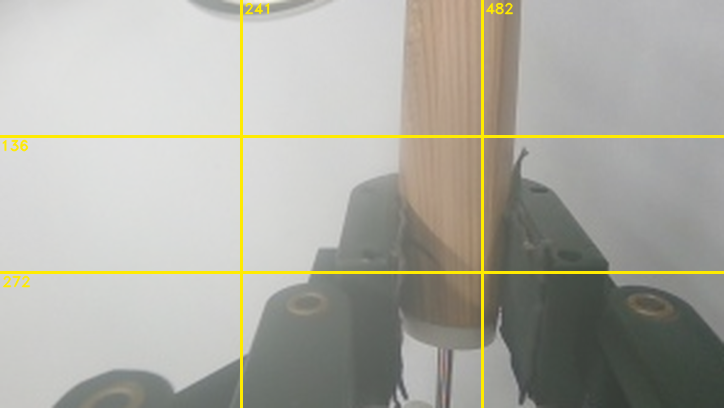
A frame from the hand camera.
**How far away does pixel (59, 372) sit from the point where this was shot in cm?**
22.2

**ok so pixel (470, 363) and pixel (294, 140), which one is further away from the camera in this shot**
pixel (294, 140)

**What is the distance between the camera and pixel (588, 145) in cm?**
18.8

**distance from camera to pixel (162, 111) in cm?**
25.7

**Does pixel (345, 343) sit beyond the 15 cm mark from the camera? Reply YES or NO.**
NO

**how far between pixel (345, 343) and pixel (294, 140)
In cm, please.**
17.0

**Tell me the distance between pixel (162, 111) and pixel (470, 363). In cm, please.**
18.2

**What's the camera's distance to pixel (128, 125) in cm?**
26.0

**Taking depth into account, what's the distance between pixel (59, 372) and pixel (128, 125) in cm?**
11.2

